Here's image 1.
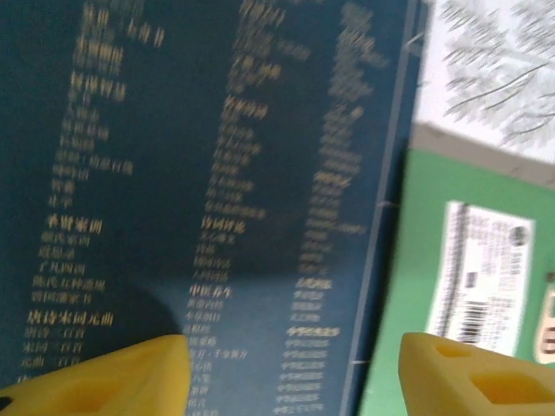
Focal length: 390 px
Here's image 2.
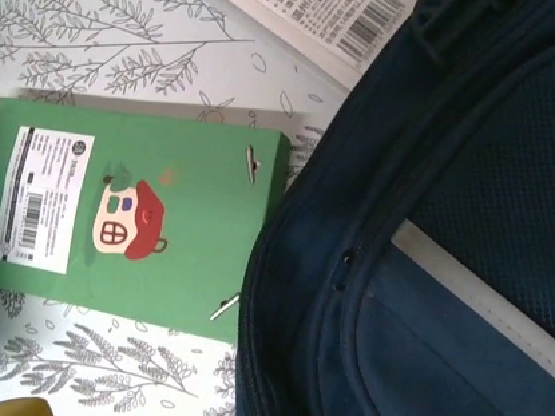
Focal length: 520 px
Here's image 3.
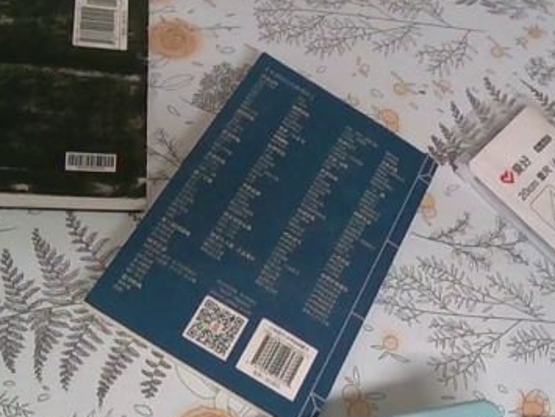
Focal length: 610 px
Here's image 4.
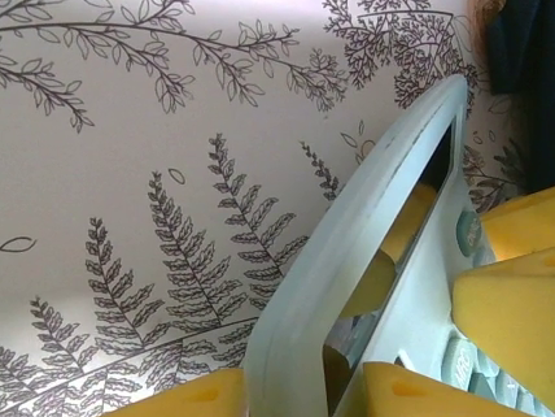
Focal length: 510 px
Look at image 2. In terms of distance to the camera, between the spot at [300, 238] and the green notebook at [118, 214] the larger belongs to the green notebook at [118, 214].
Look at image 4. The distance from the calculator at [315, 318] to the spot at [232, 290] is 0.060 metres.
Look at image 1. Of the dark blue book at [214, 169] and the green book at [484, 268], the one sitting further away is the green book.
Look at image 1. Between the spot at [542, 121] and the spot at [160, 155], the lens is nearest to the spot at [160, 155].
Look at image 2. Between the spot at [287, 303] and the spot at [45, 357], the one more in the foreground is the spot at [287, 303].
